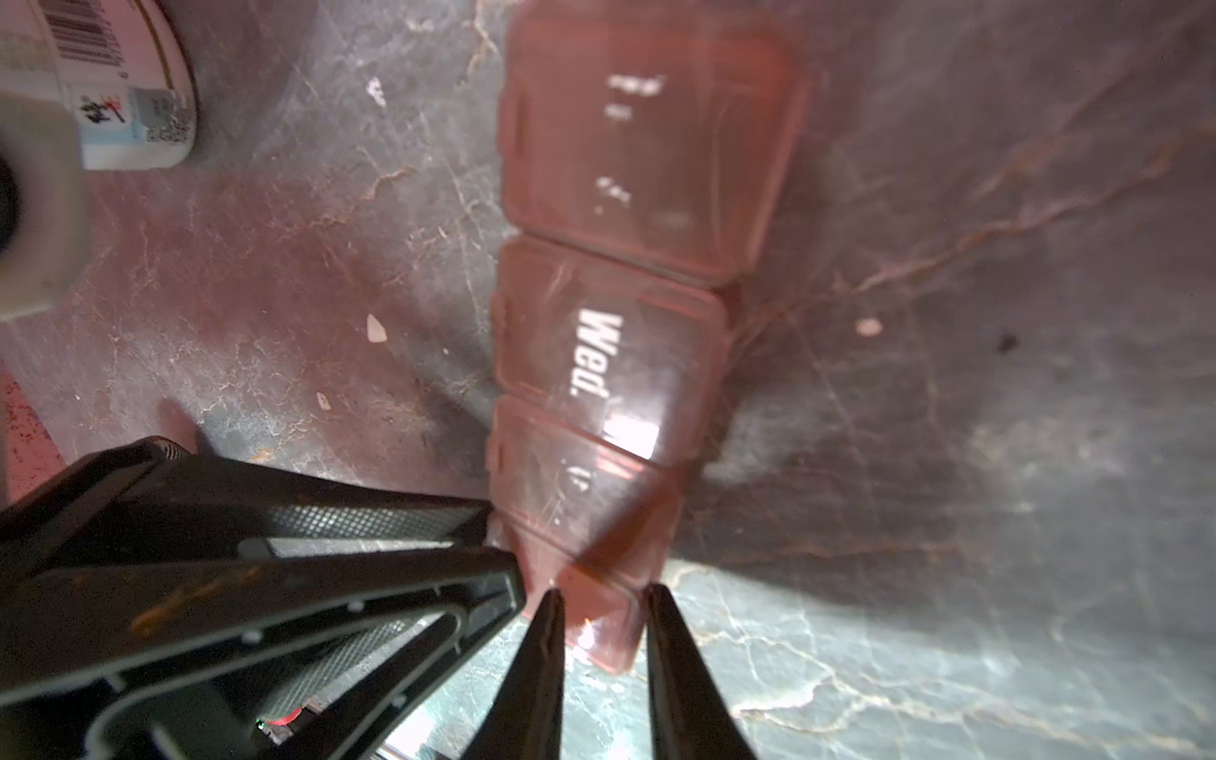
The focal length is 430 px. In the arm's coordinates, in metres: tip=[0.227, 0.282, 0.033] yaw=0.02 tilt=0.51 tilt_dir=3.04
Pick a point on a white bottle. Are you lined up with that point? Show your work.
White bottle: at (133, 77)
Going straight down, the gripper lands at: (596, 613)
Gap right in the picture ≈ -0.145 m
Gap up in the picture ≈ 0.106 m
Picture right, in the arm's axes = (cos(yaw), sin(yaw)) = (cos(0.02), sin(0.02)) = (1.000, 0.020)
Picture up, in the arm's axes = (-sin(yaw), cos(yaw)) = (-0.020, 1.000)
Move = gap right * picture right + gap up * picture up = -0.145 * (1.000, 0.020) + 0.106 * (-0.020, 1.000) = (-0.147, 0.103) m
New position = tip + move = (0.227, 0.282) + (-0.147, 0.103) = (0.080, 0.385) m
Distance to move = sqrt((-0.147)^2 + 0.103^2) = 0.179 m
Lined up (within 0.02 m)? 0.179 >= 0.02, so no
